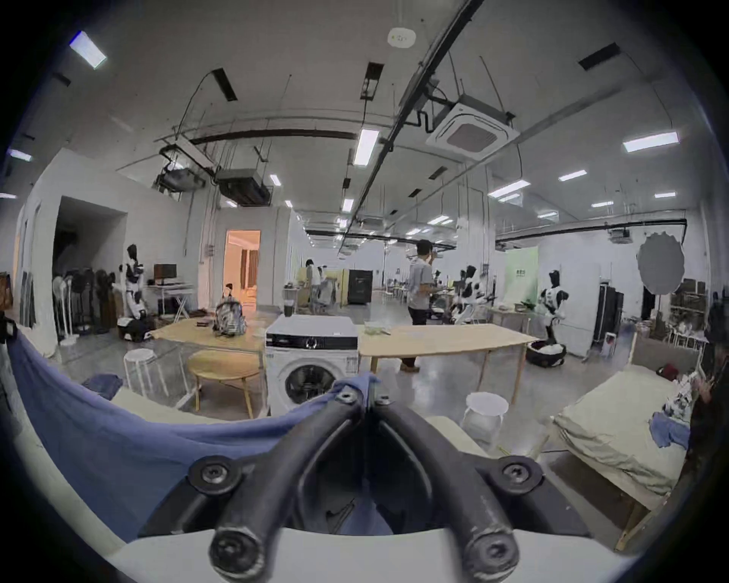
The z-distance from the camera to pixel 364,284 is 27 feet.
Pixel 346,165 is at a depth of 23 feet.
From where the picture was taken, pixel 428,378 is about 9 feet away.
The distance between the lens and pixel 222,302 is 5 feet.
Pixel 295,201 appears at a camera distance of 27 feet.
